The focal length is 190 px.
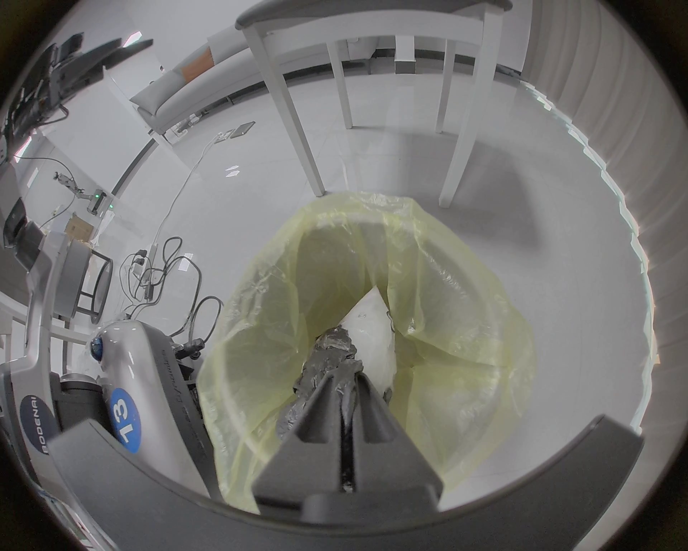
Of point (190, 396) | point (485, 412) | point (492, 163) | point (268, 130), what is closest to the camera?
point (485, 412)

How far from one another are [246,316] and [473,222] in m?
0.490

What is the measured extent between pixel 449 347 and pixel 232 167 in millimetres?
940

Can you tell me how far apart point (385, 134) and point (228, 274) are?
68.6 centimetres

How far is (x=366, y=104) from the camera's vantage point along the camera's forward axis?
66.8 centimetres

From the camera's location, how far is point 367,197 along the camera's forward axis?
174 millimetres

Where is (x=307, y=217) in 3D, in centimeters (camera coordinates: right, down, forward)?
(-3.1, -4.9, 15.5)

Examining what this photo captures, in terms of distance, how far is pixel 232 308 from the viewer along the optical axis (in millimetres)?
139

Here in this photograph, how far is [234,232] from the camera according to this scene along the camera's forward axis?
51.2 centimetres

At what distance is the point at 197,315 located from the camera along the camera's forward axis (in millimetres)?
439

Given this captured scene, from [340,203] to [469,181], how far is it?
0.483m

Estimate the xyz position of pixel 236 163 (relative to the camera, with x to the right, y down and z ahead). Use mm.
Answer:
(-472, -494, 671)

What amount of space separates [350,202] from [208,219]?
65.3 cm

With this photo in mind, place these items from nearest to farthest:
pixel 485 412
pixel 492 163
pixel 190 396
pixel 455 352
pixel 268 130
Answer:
pixel 485 412 < pixel 455 352 < pixel 190 396 < pixel 492 163 < pixel 268 130

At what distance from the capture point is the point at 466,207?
1.315ft

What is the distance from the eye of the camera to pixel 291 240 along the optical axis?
0.148 m

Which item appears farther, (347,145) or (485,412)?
(347,145)

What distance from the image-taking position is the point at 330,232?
0.516ft

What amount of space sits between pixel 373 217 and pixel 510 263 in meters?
0.401

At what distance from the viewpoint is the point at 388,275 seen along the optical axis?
0.550 ft

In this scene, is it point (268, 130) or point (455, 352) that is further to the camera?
point (268, 130)

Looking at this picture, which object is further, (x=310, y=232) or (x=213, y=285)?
(x=213, y=285)

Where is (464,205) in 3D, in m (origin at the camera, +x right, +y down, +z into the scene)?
(0.308, -0.178, 0.404)
